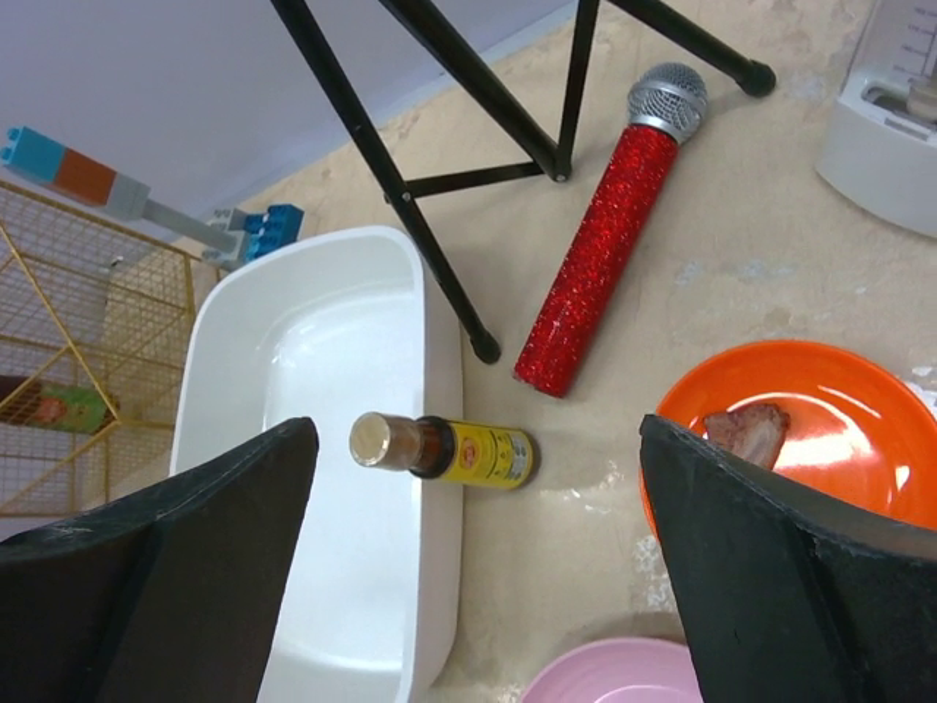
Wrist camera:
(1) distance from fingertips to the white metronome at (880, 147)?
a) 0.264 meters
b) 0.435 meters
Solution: a) 0.264 meters
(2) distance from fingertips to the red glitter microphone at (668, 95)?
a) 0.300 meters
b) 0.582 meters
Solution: a) 0.300 meters
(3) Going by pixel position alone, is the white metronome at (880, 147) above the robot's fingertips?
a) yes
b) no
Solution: a) yes
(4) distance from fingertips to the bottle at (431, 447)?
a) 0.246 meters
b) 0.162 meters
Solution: b) 0.162 meters
